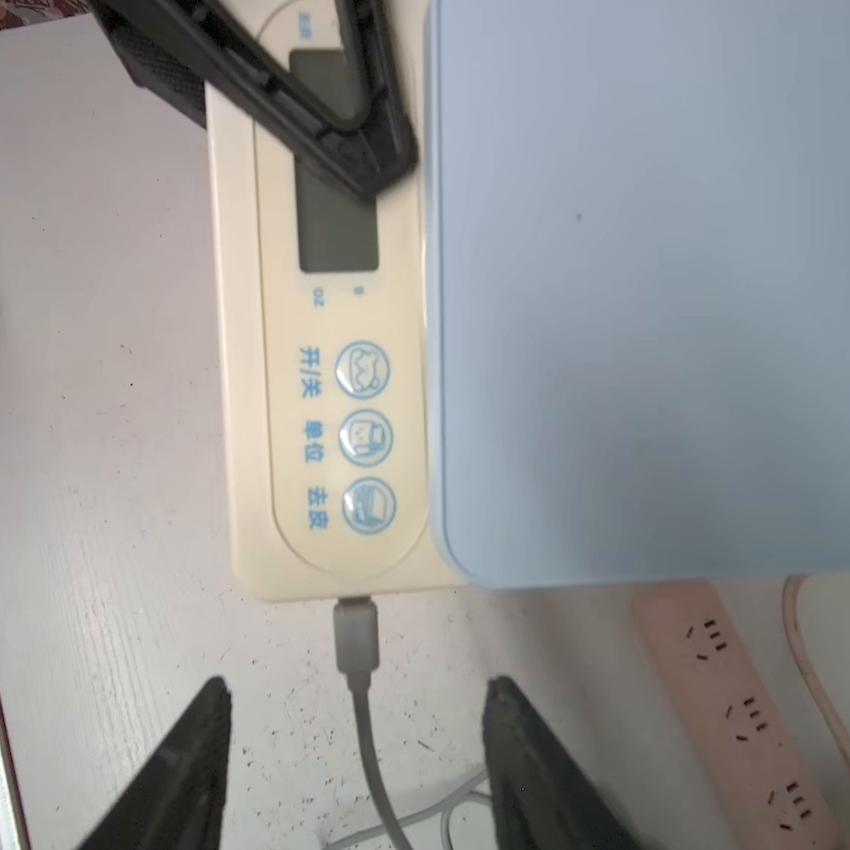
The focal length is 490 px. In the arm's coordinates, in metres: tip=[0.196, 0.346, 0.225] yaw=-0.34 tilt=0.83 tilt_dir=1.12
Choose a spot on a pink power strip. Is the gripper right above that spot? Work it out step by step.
Pink power strip: pixel (785, 824)
Going straight down, the gripper lands at: (345, 684)
Gap right in the picture ~ 0.257 m
Gap up in the picture ~ -0.082 m
Picture right, in the arm's axes = (cos(yaw), sin(yaw)) = (cos(-0.34), sin(-0.34)) = (0.943, -0.333)
Picture up, in the arm's axes = (-sin(yaw), cos(yaw)) = (0.333, 0.943)
Move = gap right * picture right + gap up * picture up = 0.257 * (0.943, -0.333) + (-0.082) * (0.333, 0.943) = (0.215, -0.163) m
Goal = tip + move = (0.196, 0.346) + (0.215, -0.163) = (0.411, 0.183) m
Distance to move = sqrt(0.215**2 + (-0.163)**2) = 0.270 m
Lined up (within 0.02 m)? 0.270 >= 0.02, so no
